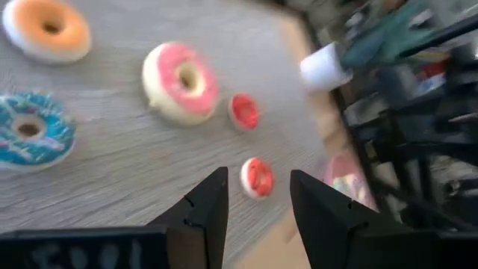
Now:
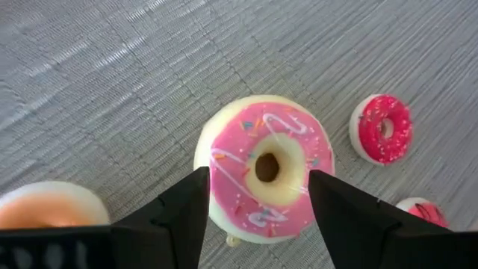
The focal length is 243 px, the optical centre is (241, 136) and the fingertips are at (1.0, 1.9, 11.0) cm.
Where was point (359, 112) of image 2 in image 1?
[234, 95]
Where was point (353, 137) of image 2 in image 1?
[229, 106]
